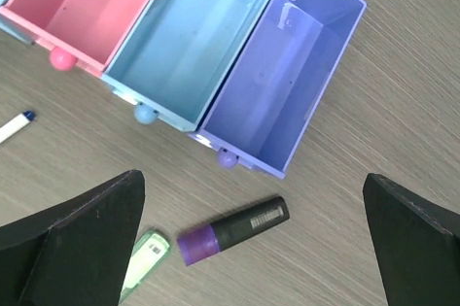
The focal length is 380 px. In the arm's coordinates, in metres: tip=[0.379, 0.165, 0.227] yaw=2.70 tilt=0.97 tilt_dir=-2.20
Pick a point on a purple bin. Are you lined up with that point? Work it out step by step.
Purple bin: at (256, 120)
Going straight down, the gripper lands at: (193, 167)
Error right in the image ≈ 0.057 m
Error up in the image ≈ 0.045 m
Image right, in the arm's axes = (cos(yaw), sin(yaw)) = (cos(2.70), sin(2.70)) = (-0.904, 0.427)
Image up, in the arm's axes = (-sin(yaw), cos(yaw)) = (-0.427, -0.904)
Move = error right · image right + error up · image up = 0.057 · (-0.904, 0.427) + 0.045 · (-0.427, -0.904) = (-0.071, -0.016) m
New position = tip + move = (0.379, 0.165) + (-0.071, -0.016) = (0.308, 0.149) m
Distance to move = √((-0.071)² + (-0.016)²) = 0.073 m
Lined up (within 0.02 m)? 0.073 ≥ 0.02, so no
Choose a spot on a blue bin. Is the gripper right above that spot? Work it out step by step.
Blue bin: at (172, 64)
Going straight down, the gripper lands at: (193, 167)
Error right in the image ≈ -0.023 m
Error up in the image ≈ 0.092 m
Image right, in the arm's axes = (cos(yaw), sin(yaw)) = (cos(2.70), sin(2.70)) = (-0.904, 0.427)
Image up, in the arm's axes = (-sin(yaw), cos(yaw)) = (-0.427, -0.904)
Move = error right · image right + error up · image up = -0.023 · (-0.904, 0.427) + 0.092 · (-0.427, -0.904) = (-0.018, -0.093) m
New position = tip + move = (0.379, 0.165) + (-0.018, -0.093) = (0.361, 0.072) m
Distance to move = √((-0.018)² + (-0.093)²) = 0.095 m
Lined up (within 0.02 m)? 0.095 ≥ 0.02, so no
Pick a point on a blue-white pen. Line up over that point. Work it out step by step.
Blue-white pen: at (22, 119)
Going straight down, the gripper lands at: (193, 167)
Error right in the image ≈ -0.140 m
Error up in the image ≈ 0.038 m
Image right, in the arm's axes = (cos(yaw), sin(yaw)) = (cos(2.70), sin(2.70)) = (-0.904, 0.427)
Image up, in the arm's axes = (-sin(yaw), cos(yaw)) = (-0.427, -0.904)
Move = error right · image right + error up · image up = -0.140 · (-0.904, 0.427) + 0.038 · (-0.427, -0.904) = (0.110, -0.094) m
New position = tip + move = (0.379, 0.165) + (0.110, -0.094) = (0.489, 0.071) m
Distance to move = √(0.110² + (-0.094)²) = 0.145 m
Lined up before the move (within 0.02 m)? 0.145 ≥ 0.02, so no
